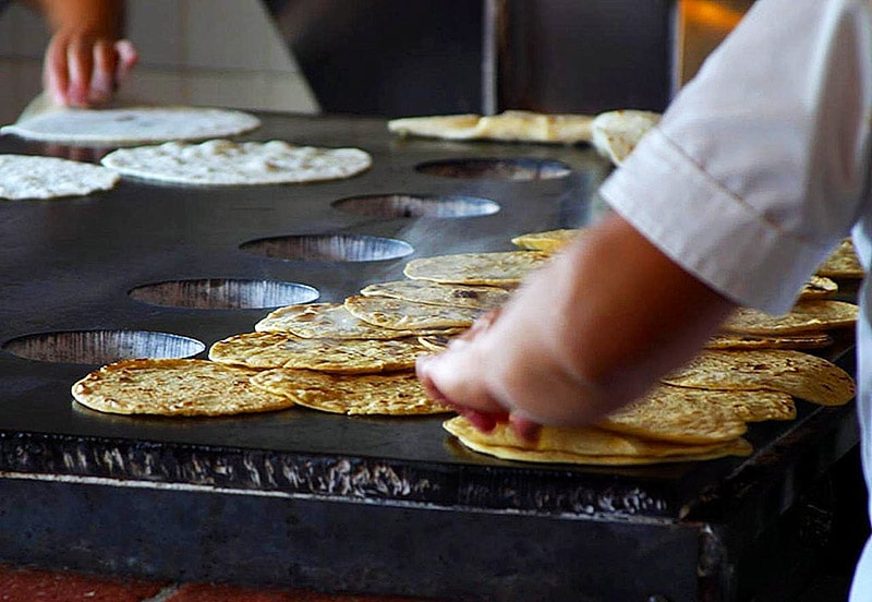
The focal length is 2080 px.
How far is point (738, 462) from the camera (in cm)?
190.9
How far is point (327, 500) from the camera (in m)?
1.87
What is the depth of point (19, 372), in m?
2.15
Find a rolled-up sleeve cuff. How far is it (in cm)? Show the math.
Location: (709, 227)
Edge pixels: (624, 166), (798, 290)
Apparent size = sqrt((798 - 624)^2 + (290 - 166)^2) = 214 px
True size ≈ 15.0 cm
Depth = focal length * true size / apparent size = 2080 * 15.0 / 214 = 145.8 cm
